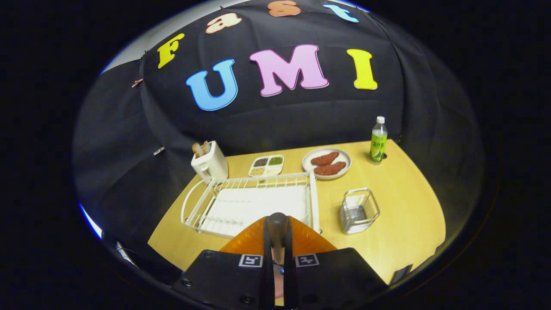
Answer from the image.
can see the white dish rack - Yes.
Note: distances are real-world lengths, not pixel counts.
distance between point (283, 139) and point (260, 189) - 15.6 inches.
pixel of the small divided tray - (266, 165)
